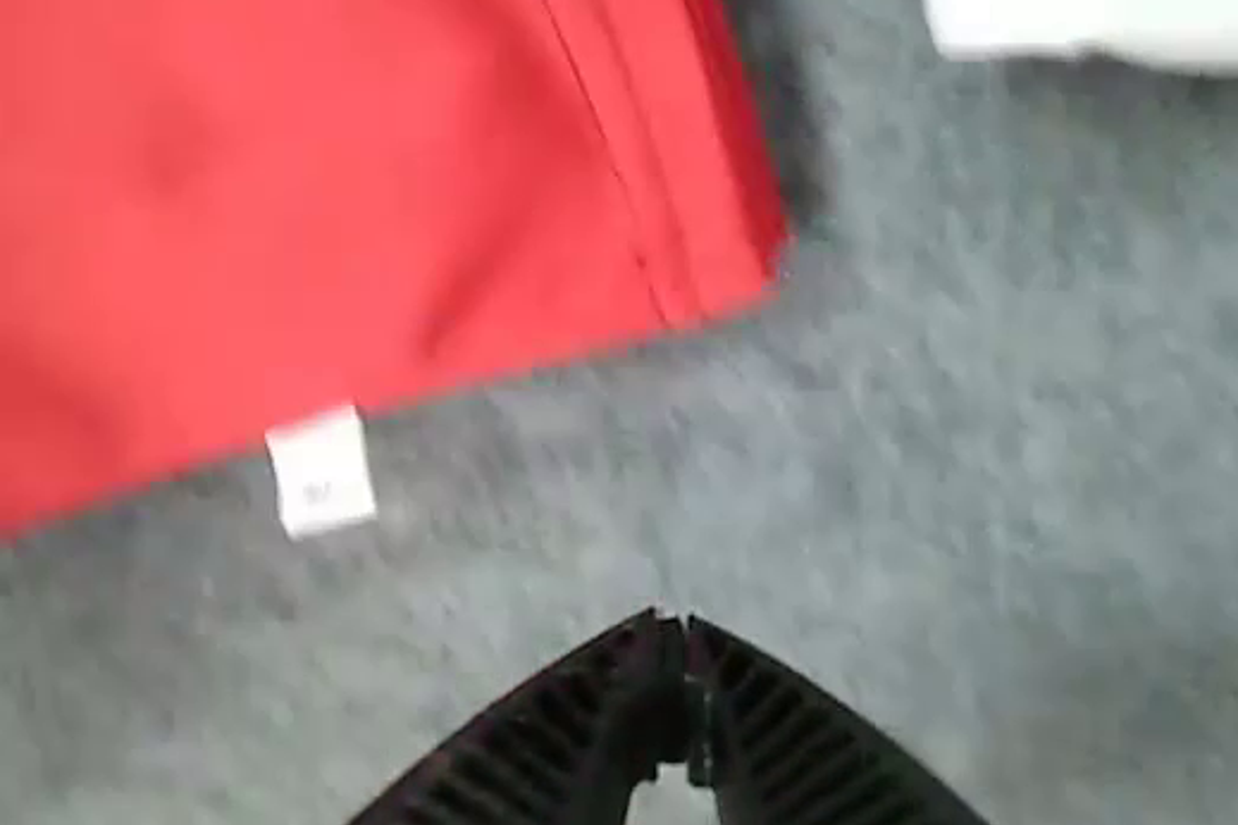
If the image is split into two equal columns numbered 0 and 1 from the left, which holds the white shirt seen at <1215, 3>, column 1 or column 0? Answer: column 1
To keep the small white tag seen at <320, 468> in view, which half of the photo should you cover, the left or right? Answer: right
